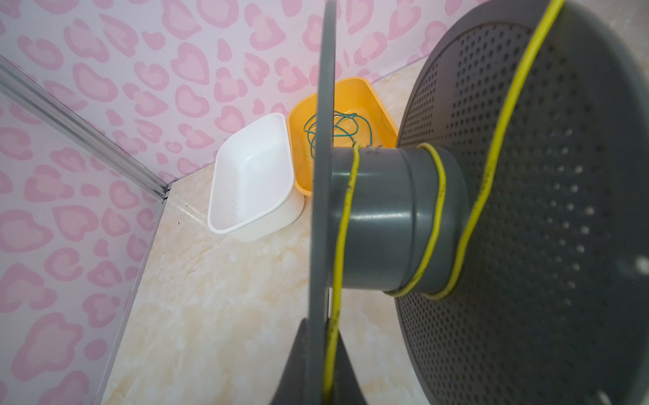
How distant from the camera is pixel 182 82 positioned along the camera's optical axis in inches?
19.21

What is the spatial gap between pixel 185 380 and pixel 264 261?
178mm

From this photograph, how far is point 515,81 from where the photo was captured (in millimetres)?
76

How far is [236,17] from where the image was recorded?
0.426 m

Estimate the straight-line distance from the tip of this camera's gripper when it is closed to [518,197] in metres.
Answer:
0.089

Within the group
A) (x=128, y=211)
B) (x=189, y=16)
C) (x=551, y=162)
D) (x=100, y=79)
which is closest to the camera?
(x=551, y=162)

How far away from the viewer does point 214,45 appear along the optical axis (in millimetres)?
451

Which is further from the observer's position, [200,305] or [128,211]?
[128,211]

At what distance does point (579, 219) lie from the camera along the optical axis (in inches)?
2.41

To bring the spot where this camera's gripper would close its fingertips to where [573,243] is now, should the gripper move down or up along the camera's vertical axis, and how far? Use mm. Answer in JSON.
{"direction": "up", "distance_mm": 40}

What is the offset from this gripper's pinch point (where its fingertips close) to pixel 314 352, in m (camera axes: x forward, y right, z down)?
(-0.043, 0.000, -0.019)

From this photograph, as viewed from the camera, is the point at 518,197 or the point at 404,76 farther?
the point at 404,76

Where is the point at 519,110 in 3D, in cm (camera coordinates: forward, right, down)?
(7.8, 7.0, -3.0)

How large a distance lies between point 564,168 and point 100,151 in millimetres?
756

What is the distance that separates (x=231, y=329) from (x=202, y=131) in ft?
1.469

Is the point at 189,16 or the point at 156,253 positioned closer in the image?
the point at 189,16

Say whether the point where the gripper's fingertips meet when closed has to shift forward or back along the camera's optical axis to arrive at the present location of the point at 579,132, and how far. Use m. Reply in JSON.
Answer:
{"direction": "back", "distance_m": 0.032}

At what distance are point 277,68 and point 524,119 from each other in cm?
51.2

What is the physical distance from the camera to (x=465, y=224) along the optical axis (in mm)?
101

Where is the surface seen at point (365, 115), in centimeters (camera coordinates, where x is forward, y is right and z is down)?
(44.4, 9.6, -16.0)

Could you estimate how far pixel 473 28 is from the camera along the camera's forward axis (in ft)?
0.321

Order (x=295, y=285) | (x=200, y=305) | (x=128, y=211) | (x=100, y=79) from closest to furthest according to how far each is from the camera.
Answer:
(x=295, y=285) < (x=200, y=305) < (x=100, y=79) < (x=128, y=211)

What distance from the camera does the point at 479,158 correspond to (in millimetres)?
95

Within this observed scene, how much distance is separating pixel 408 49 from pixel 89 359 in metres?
0.863

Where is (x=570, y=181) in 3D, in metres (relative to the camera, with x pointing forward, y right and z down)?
(0.064, 0.071, -0.006)

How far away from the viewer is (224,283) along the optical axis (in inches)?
14.71

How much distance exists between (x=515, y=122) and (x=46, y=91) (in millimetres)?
748
